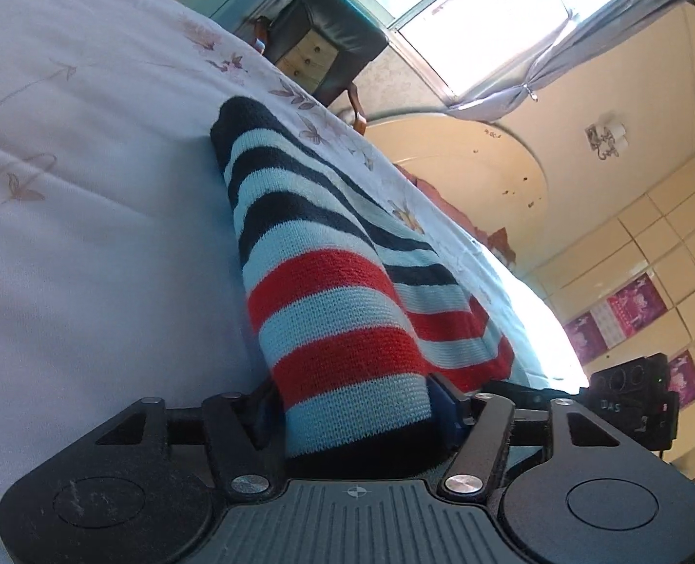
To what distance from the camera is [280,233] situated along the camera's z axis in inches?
5.02

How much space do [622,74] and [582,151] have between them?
24.85 inches

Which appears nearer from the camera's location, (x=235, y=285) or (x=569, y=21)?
(x=235, y=285)

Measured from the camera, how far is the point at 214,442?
7.4cm

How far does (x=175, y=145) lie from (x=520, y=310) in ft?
2.304

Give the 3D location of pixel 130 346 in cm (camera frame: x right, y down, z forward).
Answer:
(-7.5, 2.1, 10.8)

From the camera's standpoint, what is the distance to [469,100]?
1.603 m

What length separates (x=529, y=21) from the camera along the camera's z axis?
4.232 ft

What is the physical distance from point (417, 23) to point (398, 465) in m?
1.747

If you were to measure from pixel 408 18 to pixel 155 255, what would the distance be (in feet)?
5.450

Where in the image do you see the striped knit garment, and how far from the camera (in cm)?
(328, 296), 11.2 cm

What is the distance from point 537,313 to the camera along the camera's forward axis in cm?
84.6

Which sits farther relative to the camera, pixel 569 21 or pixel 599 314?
pixel 599 314

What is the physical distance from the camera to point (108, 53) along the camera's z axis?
0.164 metres

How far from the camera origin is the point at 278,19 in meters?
1.073

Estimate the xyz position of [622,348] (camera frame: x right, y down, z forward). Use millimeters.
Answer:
(2215, 525, 2292)

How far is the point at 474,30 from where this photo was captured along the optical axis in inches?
53.14

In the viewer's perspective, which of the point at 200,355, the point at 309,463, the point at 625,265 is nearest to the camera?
the point at 309,463
